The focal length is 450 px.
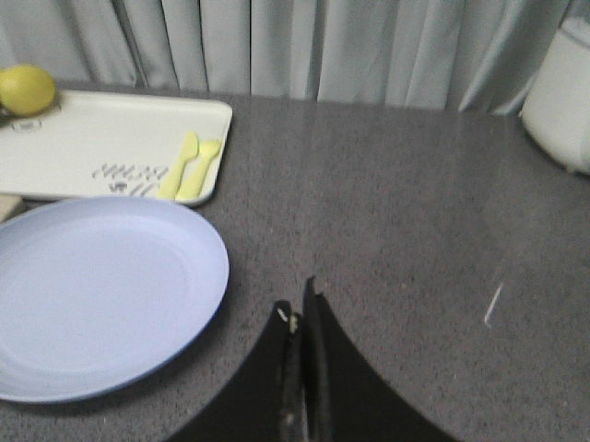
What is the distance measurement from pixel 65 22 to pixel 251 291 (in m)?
0.56

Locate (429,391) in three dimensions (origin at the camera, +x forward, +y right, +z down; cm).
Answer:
(34.8, 10.4, 13.8)

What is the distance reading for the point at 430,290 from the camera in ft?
1.42

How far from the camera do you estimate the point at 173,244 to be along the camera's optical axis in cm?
44.4

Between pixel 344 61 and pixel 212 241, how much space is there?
428mm

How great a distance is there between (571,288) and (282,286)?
0.28 m

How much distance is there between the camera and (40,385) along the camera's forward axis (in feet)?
1.08

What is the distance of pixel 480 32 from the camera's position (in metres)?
0.69

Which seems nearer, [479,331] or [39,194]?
[479,331]

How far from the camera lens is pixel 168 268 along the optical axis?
0.43 m

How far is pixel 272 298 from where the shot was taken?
0.41 meters

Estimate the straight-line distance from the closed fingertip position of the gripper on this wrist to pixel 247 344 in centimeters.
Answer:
26.8

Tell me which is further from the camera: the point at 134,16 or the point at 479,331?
the point at 134,16

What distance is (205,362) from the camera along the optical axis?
1.164ft

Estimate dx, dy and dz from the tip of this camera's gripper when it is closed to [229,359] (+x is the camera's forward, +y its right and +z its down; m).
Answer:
(0.241, -0.053, 0.085)

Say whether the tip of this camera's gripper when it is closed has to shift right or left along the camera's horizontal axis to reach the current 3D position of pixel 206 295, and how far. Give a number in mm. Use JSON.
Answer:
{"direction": "left", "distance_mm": 76}

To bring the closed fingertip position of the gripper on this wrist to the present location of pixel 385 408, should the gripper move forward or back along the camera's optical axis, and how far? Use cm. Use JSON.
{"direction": "back", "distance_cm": 4.8}

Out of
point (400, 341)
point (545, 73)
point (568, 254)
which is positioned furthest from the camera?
point (545, 73)

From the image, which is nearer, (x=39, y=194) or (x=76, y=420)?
(x=76, y=420)

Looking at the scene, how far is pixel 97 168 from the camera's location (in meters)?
0.55

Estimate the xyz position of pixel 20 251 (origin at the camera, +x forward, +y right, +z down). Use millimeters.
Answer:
(423, -251, 38)

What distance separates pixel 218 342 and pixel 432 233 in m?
0.26

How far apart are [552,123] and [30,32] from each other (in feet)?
2.56

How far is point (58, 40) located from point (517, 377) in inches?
30.06

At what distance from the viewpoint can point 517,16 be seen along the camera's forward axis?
2.161 feet

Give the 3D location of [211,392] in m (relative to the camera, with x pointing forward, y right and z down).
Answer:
(0.335, -0.059, 0.134)

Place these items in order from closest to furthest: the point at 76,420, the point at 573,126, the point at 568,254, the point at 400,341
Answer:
the point at 76,420 → the point at 400,341 → the point at 568,254 → the point at 573,126
